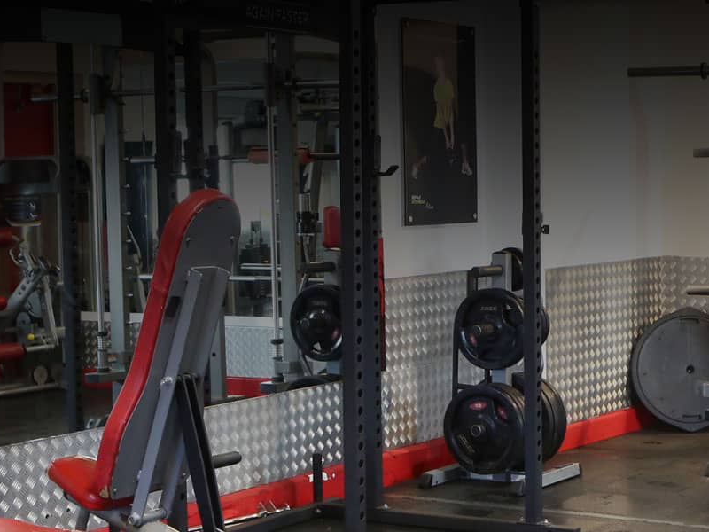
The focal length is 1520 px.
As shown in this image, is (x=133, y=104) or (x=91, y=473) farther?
(x=133, y=104)

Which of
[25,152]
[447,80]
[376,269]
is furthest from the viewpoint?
[25,152]

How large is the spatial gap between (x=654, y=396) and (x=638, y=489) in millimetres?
1466

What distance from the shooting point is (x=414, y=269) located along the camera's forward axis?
264 inches

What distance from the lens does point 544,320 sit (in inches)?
259

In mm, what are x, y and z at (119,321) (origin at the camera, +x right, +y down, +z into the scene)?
(-1125, 268, 7536)

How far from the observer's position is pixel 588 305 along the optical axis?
7615 mm

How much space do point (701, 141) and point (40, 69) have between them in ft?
11.6

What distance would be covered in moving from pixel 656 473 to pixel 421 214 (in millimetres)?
1596

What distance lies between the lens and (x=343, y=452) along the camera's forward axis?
5729 mm

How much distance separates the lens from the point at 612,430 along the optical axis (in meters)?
7.78

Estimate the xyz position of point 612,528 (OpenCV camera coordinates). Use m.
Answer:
(0.99, 1.01, 5.75)

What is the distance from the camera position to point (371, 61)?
18.2ft

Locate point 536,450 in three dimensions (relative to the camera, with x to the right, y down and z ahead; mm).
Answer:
(664, 677, 5519)

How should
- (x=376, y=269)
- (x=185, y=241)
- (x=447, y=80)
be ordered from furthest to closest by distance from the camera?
(x=447, y=80)
(x=376, y=269)
(x=185, y=241)

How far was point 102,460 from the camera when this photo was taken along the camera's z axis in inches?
143

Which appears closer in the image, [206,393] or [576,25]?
[206,393]

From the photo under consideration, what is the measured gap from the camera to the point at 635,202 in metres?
7.91

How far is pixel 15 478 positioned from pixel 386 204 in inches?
85.9

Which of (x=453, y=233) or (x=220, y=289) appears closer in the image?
(x=220, y=289)

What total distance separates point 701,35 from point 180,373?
16.1 feet

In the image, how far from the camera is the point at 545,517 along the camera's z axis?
234 inches

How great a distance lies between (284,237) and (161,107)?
127cm
